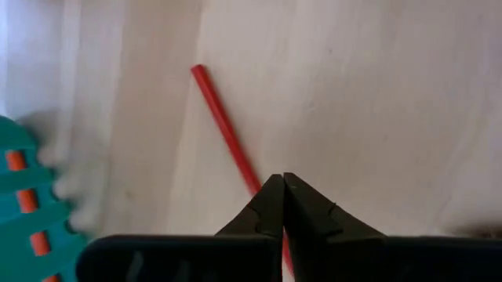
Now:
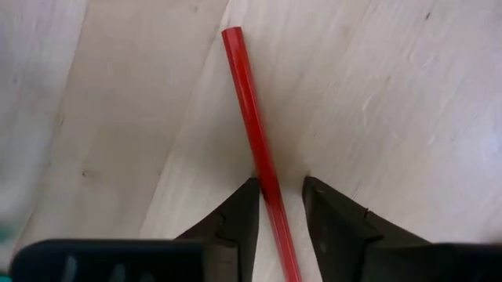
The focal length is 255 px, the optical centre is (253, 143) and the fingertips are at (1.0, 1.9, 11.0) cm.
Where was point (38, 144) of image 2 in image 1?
[103, 179]
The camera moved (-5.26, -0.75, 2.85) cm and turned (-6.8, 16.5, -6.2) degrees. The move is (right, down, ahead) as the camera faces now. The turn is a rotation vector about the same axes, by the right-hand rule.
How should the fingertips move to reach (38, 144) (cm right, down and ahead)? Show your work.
Match in image 1: (103, 179)
Lens distortion: small
With the camera's turn undone = (103, 179) rotated by (6.8, -16.5, 6.2) degrees = (-21, 129)
Disparity in x = -21 - 38 = -59 px
Pixels from centre = -21 - 253 = -274 px
Depth = (focal length * move right - pixels from centre * move ahead) / disparity = (255 * (-5.26) - (-274) * 2.85) / (-59) = (-1341.3 - (-780.9)) / (-59) = -560.4 / (-59) = 9.5 cm
Right of the camera = (x - centre x) * depth / focal length = (38 - 253) * 9.5 / 255 = -8.0 cm
Down from the camera = (y - centre y) * depth / focal length = (144 - 143) * 9.5 / 255 = 0.0 cm
From the fingertips = (right, down, depth) - fingertips = (-8.0, 0.0, 9.5) - (1.0, 1.9, 11.0) = (-9.0, -1.9, -1.5) cm
If I closed now, would that point be between the fingertips? no
